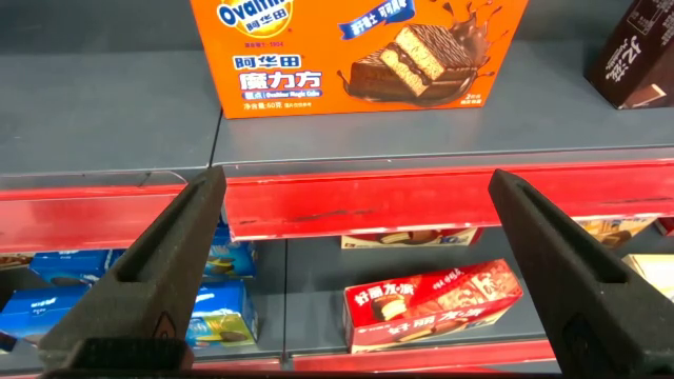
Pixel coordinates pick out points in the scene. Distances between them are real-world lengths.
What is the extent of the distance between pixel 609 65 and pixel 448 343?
40.5 centimetres

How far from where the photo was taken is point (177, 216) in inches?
3.70

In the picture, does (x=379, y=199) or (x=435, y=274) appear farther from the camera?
(x=435, y=274)

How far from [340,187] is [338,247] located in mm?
407

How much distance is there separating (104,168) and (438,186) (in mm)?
196

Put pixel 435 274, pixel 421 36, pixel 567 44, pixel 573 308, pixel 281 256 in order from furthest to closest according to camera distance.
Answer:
pixel 281 256 → pixel 435 274 → pixel 567 44 → pixel 421 36 → pixel 573 308

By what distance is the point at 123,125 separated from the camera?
8.70 inches

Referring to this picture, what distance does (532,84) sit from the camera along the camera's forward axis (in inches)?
9.92

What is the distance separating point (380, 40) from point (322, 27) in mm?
33

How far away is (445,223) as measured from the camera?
0.717 feet

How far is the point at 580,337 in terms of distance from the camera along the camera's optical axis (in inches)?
3.05

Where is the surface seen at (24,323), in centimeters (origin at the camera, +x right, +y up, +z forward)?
(-36.3, -15.8, 40.1)

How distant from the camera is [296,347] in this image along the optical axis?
502mm

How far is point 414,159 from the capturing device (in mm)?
204

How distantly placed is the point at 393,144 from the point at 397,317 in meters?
0.294

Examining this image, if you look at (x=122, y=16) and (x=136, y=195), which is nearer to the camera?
(x=136, y=195)

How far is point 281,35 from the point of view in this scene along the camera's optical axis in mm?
184

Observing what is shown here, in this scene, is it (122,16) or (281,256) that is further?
(281,256)

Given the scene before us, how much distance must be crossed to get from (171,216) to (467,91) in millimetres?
196

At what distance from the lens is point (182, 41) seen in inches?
10.98

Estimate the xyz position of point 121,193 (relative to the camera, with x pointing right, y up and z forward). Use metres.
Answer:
(-0.122, -0.003, 0.196)

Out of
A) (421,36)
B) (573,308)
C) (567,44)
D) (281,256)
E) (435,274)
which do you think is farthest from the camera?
(281,256)

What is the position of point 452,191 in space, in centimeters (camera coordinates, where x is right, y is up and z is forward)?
(7.1, -0.2, 20.8)
